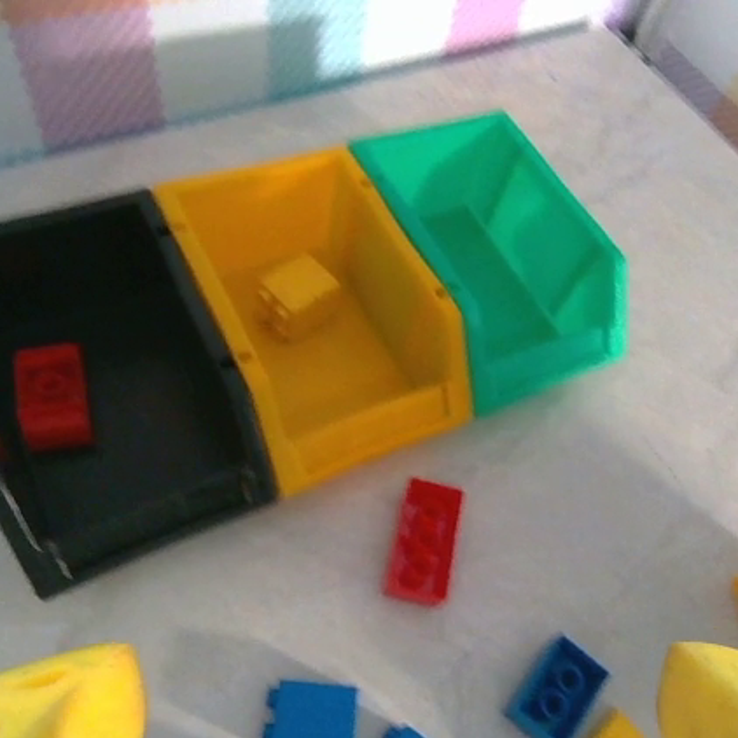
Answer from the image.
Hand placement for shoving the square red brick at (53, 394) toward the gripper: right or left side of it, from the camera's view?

Left

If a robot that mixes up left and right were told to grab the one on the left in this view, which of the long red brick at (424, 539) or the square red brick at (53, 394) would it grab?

The long red brick

